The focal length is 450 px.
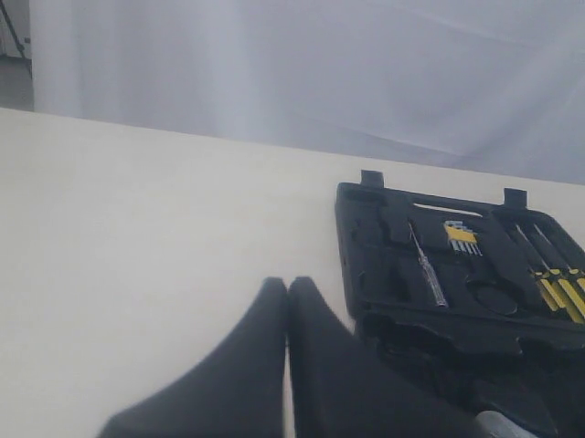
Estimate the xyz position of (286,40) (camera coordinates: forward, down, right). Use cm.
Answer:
(94.0, -33.0, -0.9)

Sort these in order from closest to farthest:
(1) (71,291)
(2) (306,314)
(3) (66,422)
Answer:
(2) (306,314)
(3) (66,422)
(1) (71,291)

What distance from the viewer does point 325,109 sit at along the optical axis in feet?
3.42

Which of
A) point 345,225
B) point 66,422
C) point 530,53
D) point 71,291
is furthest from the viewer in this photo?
point 530,53

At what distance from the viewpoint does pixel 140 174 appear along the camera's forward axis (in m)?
0.54

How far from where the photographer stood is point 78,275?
38.0 cm

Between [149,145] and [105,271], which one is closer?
[105,271]

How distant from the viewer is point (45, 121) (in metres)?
0.61

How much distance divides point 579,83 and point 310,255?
950mm

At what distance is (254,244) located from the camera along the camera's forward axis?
460mm

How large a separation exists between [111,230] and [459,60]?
2.920 ft

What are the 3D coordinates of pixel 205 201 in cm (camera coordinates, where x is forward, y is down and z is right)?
(51.2, 0.3, -9.8)

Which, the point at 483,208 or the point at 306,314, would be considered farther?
the point at 483,208

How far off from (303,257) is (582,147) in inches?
39.15

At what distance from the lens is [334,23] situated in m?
0.95

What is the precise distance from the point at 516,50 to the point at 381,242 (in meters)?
0.80

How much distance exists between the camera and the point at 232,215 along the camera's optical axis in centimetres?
49.7

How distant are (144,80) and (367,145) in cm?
53.0

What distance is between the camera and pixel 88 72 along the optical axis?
0.89m

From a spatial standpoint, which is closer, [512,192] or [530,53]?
[512,192]

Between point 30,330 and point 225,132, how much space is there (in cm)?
71.1

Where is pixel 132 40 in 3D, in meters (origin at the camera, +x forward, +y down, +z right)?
(0.881, -0.308, -0.308)

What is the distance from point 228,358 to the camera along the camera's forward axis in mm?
77
